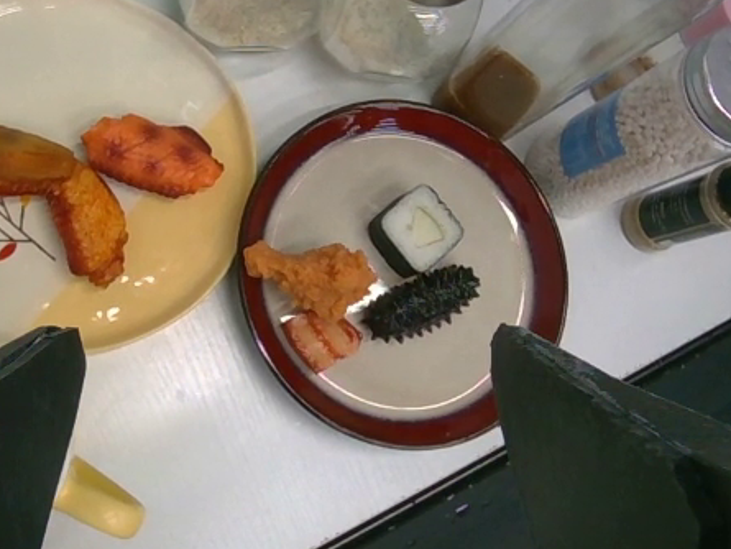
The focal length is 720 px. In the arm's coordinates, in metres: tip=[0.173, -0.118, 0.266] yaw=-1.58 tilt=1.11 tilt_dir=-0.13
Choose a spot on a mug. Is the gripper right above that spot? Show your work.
Mug: pixel (94, 502)
Going straight down, the gripper lands at: (175, 385)
Error right in the picture: about -0.039 m
Error up in the picture: about -0.049 m
Picture right, in the arm's axes = (cos(yaw), sin(yaw)) = (cos(-1.58), sin(-1.58)) = (-0.009, -1.000)
Picture up, in the arm's axes = (-sin(yaw), cos(yaw)) = (1.000, -0.009)
Move = error right * picture right + error up * picture up = -0.039 * (-0.009, -1.000) + (-0.049) * (1.000, -0.009) = (-0.049, 0.039) m
Target = tip + move = (0.173, -0.118) + (-0.049, 0.039) = (0.124, -0.079) m
Length of the move = sqrt((-0.049)^2 + 0.039^2) = 0.063 m
Lined up (within 0.02 m)? 0.063 >= 0.02, so no
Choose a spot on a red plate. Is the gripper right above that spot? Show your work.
Red plate: pixel (404, 395)
Going straight down, the gripper lands at: (175, 385)
Error right in the picture: about 0.129 m
Error up in the picture: about -0.004 m
Picture right, in the arm's axes = (cos(yaw), sin(yaw)) = (cos(-1.58), sin(-1.58)) = (-0.009, -1.000)
Picture up, in the arm's axes = (-sin(yaw), cos(yaw)) = (1.000, -0.009)
Move = error right * picture right + error up * picture up = 0.129 * (-0.009, -1.000) + (-0.004) * (1.000, -0.009) = (-0.005, -0.129) m
Target = tip + move = (0.173, -0.118) + (-0.005, -0.129) = (0.168, -0.247) m
Length of the move = sqrt((-0.005)^2 + (-0.129)^2) = 0.129 m
Lined up (within 0.02 m)? 0.129 >= 0.02, so no
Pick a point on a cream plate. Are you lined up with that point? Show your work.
Cream plate: pixel (46, 58)
Going straight down, the gripper lands at: (175, 385)
Error right in the picture: about -0.081 m
Error up in the picture: about 0.178 m
Picture right, in the arm's axes = (cos(yaw), sin(yaw)) = (cos(-1.58), sin(-1.58)) = (-0.009, -1.000)
Picture up, in the arm's axes = (-sin(yaw), cos(yaw)) = (1.000, -0.009)
Move = error right * picture right + error up * picture up = -0.081 * (-0.009, -1.000) + 0.178 * (1.000, -0.009) = (0.179, 0.079) m
Target = tip + move = (0.173, -0.118) + (0.179, 0.079) = (0.352, -0.039) m
Length of the move = sqrt(0.179^2 + 0.079^2) = 0.196 m
Lined up (within 0.02 m)? 0.196 >= 0.02, so no
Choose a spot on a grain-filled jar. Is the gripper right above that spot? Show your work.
Grain-filled jar: pixel (713, 101)
Going straight down, the gripper lands at: (175, 385)
Error right in the picture: about 0.229 m
Error up in the picture: about 0.128 m
Picture right, in the arm's axes = (cos(yaw), sin(yaw)) = (cos(-1.58), sin(-1.58)) = (-0.009, -1.000)
Picture up, in the arm's axes = (-sin(yaw), cos(yaw)) = (1.000, -0.009)
Move = error right * picture right + error up * picture up = 0.229 * (-0.009, -1.000) + 0.128 * (1.000, -0.009) = (0.126, -0.230) m
Target = tip + move = (0.173, -0.118) + (0.126, -0.230) = (0.299, -0.348) m
Length of the move = sqrt(0.126^2 + (-0.230)^2) = 0.262 m
Lined up (within 0.02 m)? 0.262 >= 0.02, so no
